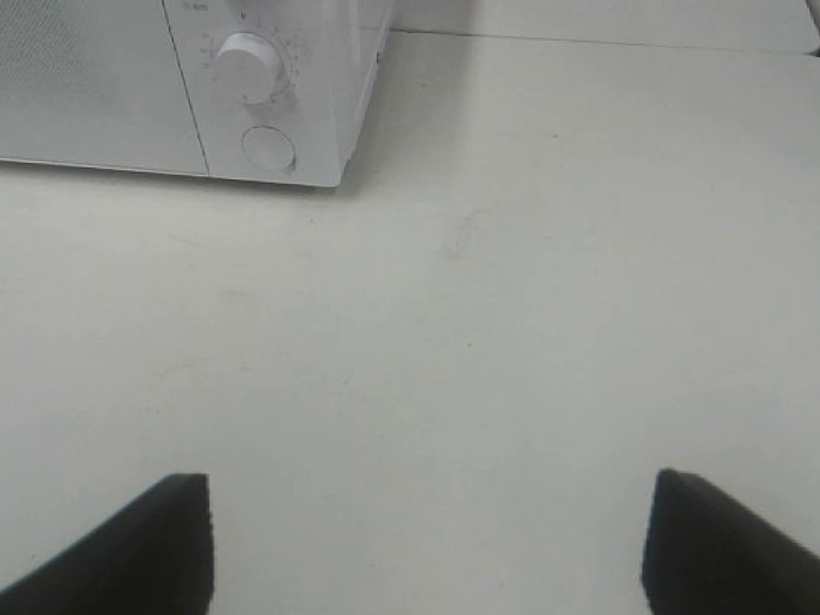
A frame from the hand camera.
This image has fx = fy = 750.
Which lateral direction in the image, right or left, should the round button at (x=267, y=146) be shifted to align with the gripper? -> Right
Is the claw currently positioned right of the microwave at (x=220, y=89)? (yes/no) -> Yes
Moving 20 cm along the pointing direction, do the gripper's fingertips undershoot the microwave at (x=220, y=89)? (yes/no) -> Yes
